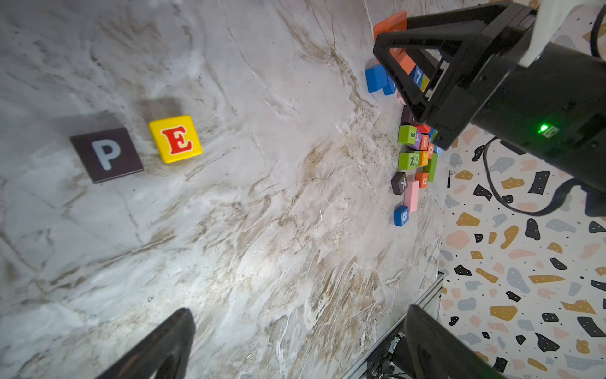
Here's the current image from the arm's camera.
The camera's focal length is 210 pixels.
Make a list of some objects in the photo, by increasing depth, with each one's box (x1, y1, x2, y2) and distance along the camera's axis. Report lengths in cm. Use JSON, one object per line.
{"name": "yellow letter block", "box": [149, 115, 203, 164], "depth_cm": 16.0}
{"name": "green letter block", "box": [398, 152, 420, 170], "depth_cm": 38.8}
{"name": "blue block", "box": [394, 205, 409, 227], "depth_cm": 41.1}
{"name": "pink block", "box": [404, 180, 420, 212], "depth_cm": 42.5}

